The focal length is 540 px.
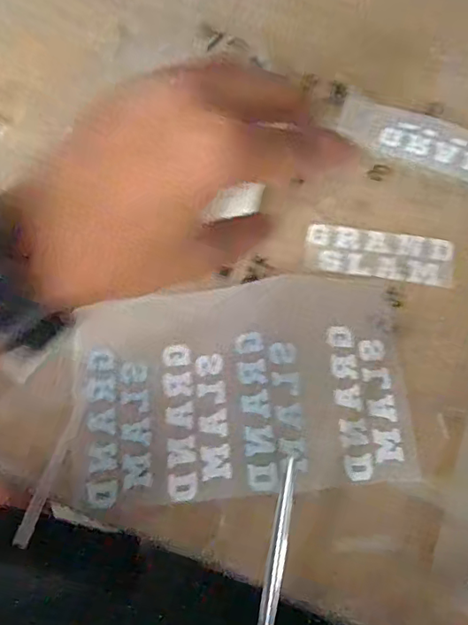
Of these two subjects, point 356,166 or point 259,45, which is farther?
point 259,45

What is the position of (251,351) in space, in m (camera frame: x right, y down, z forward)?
(0.010, 0.022, 0.301)

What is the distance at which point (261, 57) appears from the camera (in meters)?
0.415

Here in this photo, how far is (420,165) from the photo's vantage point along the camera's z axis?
37.5 centimetres

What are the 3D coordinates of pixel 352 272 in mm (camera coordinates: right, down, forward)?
(71, -22, 338)

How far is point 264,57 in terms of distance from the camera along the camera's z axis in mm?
416

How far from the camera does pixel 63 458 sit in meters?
0.275

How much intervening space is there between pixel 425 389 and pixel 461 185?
143mm

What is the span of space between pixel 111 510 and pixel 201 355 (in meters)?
0.097

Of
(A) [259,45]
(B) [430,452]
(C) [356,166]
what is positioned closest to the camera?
(B) [430,452]

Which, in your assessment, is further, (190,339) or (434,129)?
(434,129)

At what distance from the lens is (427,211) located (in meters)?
0.360

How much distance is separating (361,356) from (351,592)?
129 mm

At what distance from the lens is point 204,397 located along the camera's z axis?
11.49 inches

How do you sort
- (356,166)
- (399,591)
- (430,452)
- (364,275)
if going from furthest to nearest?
1. (356,166)
2. (364,275)
3. (430,452)
4. (399,591)

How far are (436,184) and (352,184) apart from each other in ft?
0.176

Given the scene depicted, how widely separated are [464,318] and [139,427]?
7.83 inches

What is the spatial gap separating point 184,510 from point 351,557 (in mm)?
90

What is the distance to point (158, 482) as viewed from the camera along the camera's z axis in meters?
0.270

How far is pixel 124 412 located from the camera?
0.948ft

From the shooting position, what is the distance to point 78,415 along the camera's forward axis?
0.941 ft

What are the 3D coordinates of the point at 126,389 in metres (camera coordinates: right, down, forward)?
(-0.059, 0.043, 0.296)

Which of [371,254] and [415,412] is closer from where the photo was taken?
[415,412]
